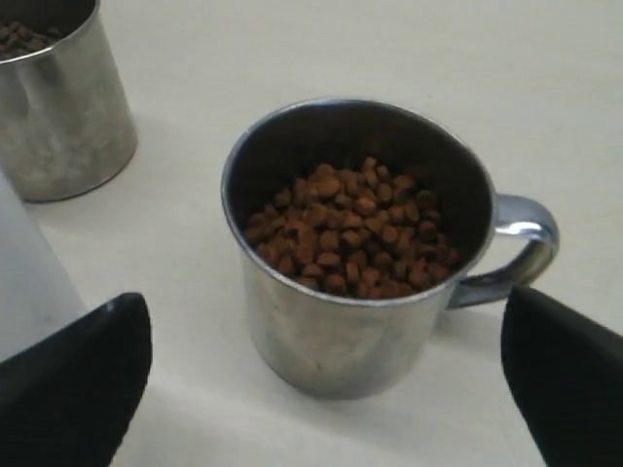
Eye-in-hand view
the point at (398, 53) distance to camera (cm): 36.8
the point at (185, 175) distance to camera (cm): 27.2
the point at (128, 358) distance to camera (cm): 10.8
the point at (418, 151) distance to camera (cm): 19.7
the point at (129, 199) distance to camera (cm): 25.8
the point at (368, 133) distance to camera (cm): 20.5
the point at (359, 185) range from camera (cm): 20.0
